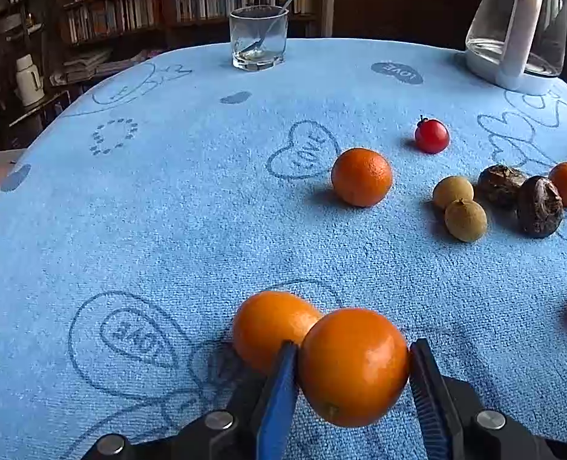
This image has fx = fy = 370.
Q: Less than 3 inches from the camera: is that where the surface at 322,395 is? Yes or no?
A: no
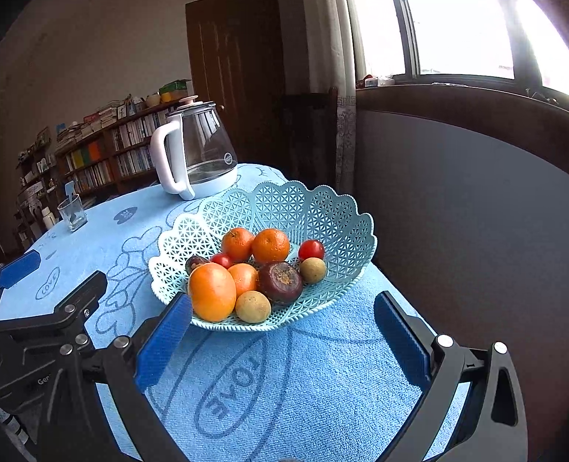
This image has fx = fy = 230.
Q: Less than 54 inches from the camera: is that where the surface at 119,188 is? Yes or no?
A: no
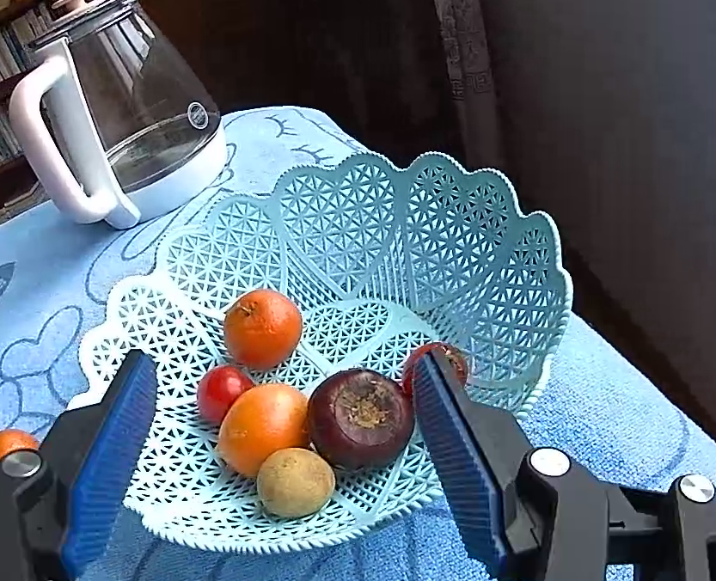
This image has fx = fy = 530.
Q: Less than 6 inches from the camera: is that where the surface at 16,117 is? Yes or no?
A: no
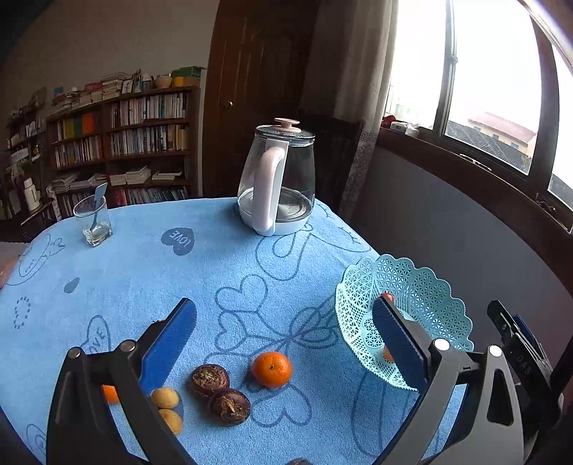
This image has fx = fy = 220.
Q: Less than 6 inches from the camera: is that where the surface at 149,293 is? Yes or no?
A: no
